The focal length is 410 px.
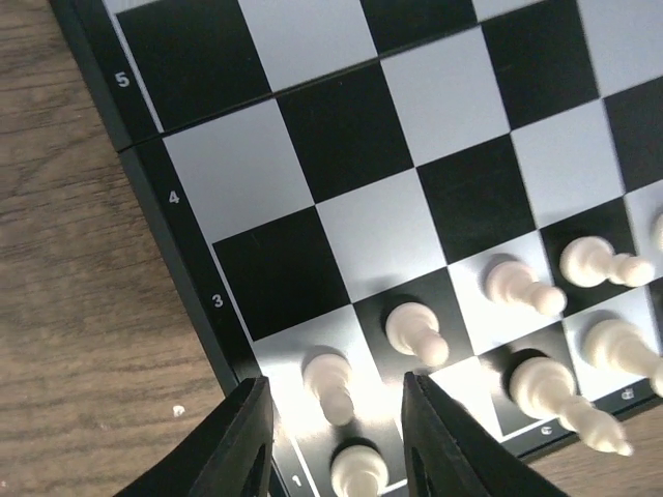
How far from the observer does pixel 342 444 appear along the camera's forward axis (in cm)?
12.9

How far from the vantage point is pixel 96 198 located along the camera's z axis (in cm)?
12.5

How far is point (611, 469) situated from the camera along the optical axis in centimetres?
16.4

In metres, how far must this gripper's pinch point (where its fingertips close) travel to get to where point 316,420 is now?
0.037

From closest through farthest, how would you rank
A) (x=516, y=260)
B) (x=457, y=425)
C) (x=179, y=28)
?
1. (x=457, y=425)
2. (x=179, y=28)
3. (x=516, y=260)

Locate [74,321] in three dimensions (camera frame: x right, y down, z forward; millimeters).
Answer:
(-84, 22, 129)

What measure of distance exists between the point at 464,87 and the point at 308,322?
8.4 centimetres

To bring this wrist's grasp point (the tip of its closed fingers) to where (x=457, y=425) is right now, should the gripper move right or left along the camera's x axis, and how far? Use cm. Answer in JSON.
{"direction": "right", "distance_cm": 2.0}

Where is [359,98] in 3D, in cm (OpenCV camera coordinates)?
(0.7, -4.4, 11.5)

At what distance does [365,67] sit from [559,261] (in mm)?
86

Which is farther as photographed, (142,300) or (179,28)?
(142,300)

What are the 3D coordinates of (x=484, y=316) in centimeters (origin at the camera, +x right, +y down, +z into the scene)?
(4.7, 2.0, 12.9)

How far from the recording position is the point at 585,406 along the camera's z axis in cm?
11.1

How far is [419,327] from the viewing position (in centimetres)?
11.3

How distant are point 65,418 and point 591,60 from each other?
0.202 metres

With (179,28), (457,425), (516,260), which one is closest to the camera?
(457,425)

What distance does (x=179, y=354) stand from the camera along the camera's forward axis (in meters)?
0.134

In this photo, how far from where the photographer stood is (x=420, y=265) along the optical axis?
124 millimetres

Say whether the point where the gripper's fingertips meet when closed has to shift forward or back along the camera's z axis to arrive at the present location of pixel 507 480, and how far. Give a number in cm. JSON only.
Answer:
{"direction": "back", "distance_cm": 4.3}

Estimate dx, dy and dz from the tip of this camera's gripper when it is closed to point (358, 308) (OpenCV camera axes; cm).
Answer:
(0.6, -1.8, 2.8)

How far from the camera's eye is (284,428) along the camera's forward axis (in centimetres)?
12.6

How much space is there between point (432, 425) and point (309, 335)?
0.192 ft

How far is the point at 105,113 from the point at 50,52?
0.032 metres

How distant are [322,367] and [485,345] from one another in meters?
0.053

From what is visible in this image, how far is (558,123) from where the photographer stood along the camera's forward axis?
12.4cm

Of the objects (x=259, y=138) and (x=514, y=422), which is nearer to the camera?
(x=259, y=138)

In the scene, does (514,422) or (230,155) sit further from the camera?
(514,422)
